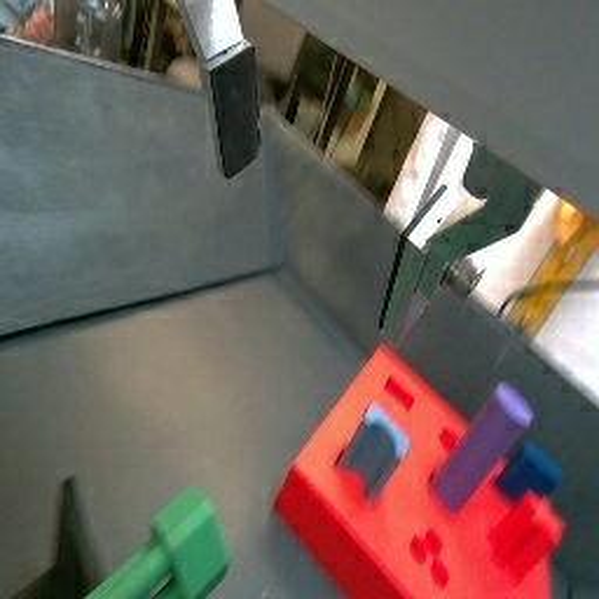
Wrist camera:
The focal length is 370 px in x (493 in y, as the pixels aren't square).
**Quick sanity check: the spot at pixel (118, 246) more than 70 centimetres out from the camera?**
No.

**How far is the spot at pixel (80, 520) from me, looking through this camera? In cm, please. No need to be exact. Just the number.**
20

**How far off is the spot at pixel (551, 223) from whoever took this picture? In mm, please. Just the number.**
496

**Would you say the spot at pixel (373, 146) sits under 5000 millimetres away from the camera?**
Yes.

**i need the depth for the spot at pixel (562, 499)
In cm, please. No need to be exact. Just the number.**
43

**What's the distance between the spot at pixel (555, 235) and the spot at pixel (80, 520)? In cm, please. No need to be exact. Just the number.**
54

